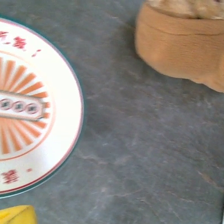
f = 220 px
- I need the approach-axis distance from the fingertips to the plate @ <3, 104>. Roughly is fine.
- 15 cm
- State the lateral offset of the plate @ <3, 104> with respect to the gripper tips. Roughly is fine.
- Left by 13 cm
